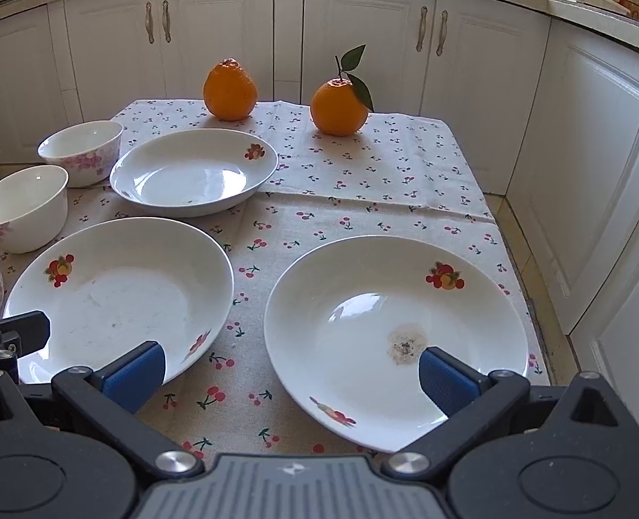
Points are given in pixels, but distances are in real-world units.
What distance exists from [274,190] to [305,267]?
15.9 centimetres

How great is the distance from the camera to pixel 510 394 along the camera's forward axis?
78 millimetres

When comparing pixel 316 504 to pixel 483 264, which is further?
pixel 483 264

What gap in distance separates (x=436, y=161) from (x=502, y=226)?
95.2 centimetres

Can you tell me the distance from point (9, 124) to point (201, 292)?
5.523 ft

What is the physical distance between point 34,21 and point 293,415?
1.56 meters

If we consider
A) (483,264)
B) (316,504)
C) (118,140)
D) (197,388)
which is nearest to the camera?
(316,504)

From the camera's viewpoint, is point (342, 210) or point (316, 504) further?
point (342, 210)

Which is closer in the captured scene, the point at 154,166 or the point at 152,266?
the point at 152,266

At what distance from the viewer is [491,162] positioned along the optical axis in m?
1.25

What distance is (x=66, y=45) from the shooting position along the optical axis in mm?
1037

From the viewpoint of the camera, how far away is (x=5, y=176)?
1.38 metres

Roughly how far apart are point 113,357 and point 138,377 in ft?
0.54

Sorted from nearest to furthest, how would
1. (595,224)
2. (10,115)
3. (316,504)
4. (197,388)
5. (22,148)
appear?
1. (316,504)
2. (197,388)
3. (595,224)
4. (10,115)
5. (22,148)

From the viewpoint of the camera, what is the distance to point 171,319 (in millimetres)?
274

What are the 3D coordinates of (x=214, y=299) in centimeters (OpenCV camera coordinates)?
(-7.4, 2.9, 27.3)

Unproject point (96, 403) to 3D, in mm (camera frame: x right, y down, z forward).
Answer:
(-46, 30, 69)

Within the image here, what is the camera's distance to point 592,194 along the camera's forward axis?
780 millimetres

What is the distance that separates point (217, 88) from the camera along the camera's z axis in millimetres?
523

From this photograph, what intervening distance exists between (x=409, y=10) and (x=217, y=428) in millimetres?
1147

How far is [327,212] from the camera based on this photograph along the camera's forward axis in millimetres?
400

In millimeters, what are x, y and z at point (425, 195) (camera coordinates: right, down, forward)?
(120, -73, 434)

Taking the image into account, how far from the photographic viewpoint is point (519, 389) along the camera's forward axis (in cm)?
8.0
